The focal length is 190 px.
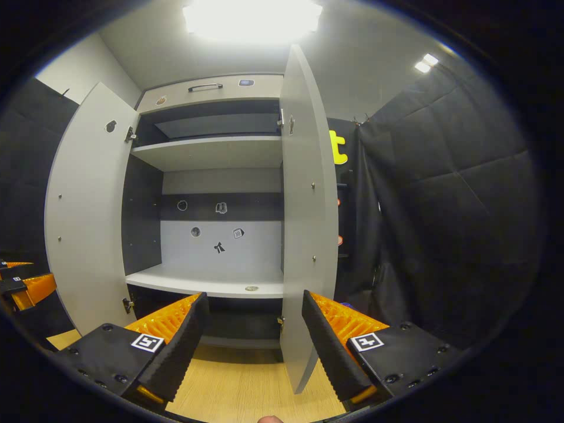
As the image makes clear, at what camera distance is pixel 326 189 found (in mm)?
75

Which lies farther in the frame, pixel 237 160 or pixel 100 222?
pixel 237 160

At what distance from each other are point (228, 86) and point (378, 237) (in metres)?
0.412

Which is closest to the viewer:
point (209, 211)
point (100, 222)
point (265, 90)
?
point (100, 222)

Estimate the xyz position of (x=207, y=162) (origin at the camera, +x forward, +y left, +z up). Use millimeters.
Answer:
(232, 99, 76)

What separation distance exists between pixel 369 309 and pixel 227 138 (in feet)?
1.526

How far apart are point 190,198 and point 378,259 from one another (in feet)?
1.312

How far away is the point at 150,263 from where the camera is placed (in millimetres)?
207

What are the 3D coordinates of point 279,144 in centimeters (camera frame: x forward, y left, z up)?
(18.7, 0.0, 8.0)

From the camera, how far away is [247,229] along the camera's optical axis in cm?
26.7

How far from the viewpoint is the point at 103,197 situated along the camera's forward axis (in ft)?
0.387

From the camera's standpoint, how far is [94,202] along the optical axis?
0.106m

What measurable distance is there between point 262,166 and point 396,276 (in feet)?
1.177

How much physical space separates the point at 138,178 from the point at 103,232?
9.6 centimetres

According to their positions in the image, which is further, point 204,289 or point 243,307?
point 243,307

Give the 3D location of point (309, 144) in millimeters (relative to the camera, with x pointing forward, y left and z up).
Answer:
(92, -15, 39)

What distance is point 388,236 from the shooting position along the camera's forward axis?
1.165 ft

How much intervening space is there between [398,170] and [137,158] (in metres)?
0.422

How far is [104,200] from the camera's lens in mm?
121

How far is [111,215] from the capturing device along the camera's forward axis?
13.2 cm

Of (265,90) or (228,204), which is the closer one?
(265,90)

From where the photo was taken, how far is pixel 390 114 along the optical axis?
0.942ft

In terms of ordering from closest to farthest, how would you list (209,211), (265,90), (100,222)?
(100,222) < (265,90) < (209,211)
